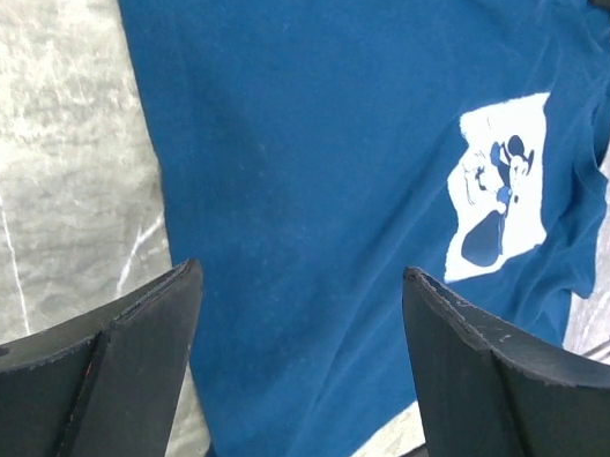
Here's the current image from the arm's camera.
sensor-to-surface at (566,154) distance ... 52.7 cm.
camera range to the surface at (215,42) ... 25.1 cm.
closer one (the surface at (50,226), the surface at (567,282)) ... The surface at (50,226).
